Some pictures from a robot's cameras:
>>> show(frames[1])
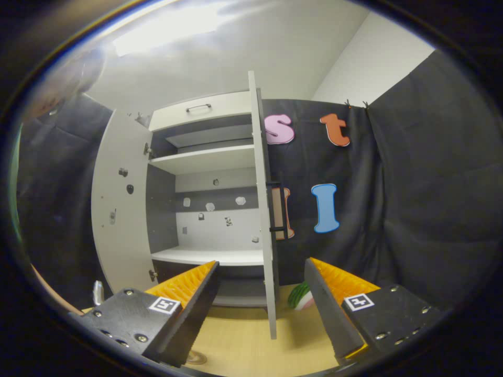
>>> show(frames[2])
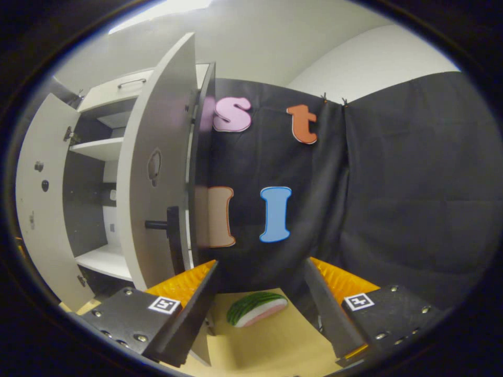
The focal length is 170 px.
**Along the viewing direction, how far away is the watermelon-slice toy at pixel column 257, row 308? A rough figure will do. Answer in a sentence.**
The watermelon-slice toy at pixel column 257, row 308 sits about 47 centimeters away.

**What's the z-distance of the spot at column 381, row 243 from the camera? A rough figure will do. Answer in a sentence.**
The spot at column 381, row 243 sits about 57 centimeters away.

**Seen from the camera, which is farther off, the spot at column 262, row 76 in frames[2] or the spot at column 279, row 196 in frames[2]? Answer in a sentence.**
That's the spot at column 262, row 76 in frames[2].

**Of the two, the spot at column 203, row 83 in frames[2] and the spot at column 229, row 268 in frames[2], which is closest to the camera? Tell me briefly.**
The spot at column 203, row 83 in frames[2], it seems.

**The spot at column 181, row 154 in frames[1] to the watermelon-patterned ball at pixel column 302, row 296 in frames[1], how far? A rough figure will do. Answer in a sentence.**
It comes to 84 centimeters.

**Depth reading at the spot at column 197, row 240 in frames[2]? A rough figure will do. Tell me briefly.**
Roughly 35 centimeters from the viewpoint.

